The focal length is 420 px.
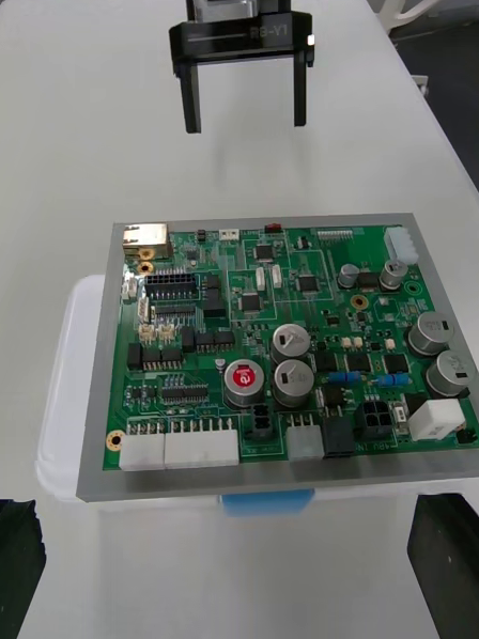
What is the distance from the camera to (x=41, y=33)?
0.741 metres

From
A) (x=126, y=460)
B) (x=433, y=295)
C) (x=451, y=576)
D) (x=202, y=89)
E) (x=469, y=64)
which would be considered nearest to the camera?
(x=451, y=576)

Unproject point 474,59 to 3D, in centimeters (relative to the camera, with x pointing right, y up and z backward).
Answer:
(131.9, 146.7, -234.3)

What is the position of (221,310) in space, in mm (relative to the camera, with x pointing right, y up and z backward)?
(-9, 5, -221)

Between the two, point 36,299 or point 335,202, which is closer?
point 36,299

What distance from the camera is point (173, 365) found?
0.208m

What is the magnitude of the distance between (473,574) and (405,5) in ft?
5.930

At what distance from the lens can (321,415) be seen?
19.3 centimetres

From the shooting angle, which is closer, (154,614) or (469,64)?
(154,614)

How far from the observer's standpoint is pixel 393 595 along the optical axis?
28.4 centimetres

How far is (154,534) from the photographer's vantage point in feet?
1.005

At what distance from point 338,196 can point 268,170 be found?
3.75 inches

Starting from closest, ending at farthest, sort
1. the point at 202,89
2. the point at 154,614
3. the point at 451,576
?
the point at 451,576 < the point at 154,614 < the point at 202,89

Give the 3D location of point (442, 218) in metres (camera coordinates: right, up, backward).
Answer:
(0.239, 0.120, -0.493)

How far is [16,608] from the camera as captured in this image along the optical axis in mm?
92

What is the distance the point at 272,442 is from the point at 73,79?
2.272 feet

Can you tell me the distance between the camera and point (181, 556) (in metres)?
0.298

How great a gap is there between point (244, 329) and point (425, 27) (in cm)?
173.0

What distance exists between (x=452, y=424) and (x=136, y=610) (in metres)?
0.245

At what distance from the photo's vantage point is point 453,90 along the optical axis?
2167 mm

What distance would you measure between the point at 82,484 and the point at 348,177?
48.0 centimetres

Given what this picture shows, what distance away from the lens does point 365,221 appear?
265mm

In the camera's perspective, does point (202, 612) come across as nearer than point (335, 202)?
Yes
